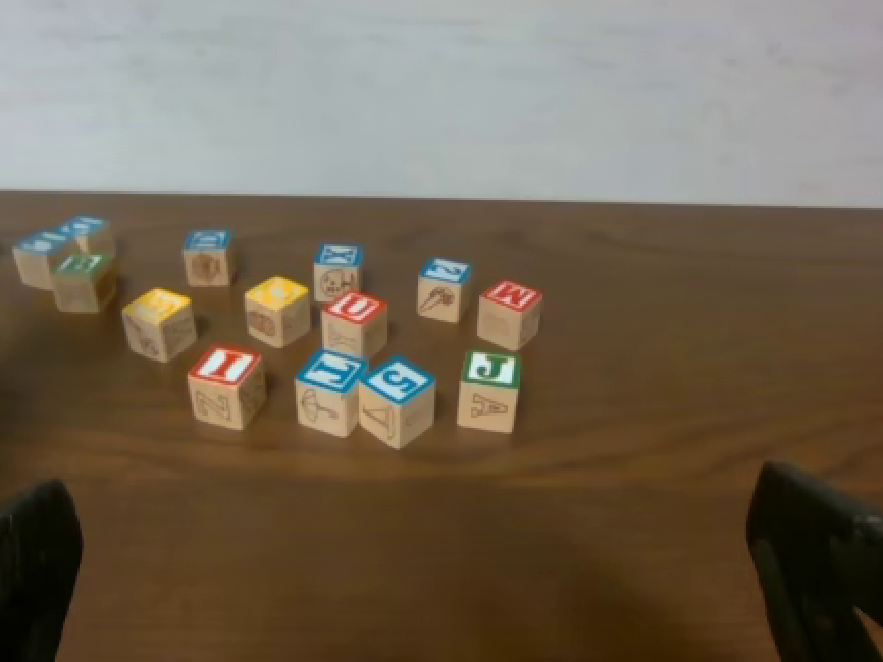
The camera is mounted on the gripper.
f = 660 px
Seen from the wrist camera, the yellow-topped cube at pixel (x=276, y=302) is offset from the fingertips by 8 cm to the left.
